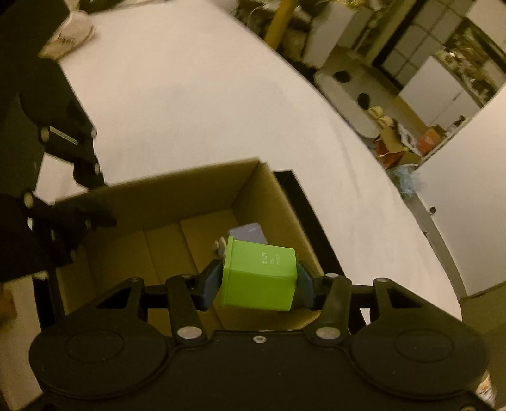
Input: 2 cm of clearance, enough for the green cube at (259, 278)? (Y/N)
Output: N
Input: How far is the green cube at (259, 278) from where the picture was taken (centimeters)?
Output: About 11.7 cm
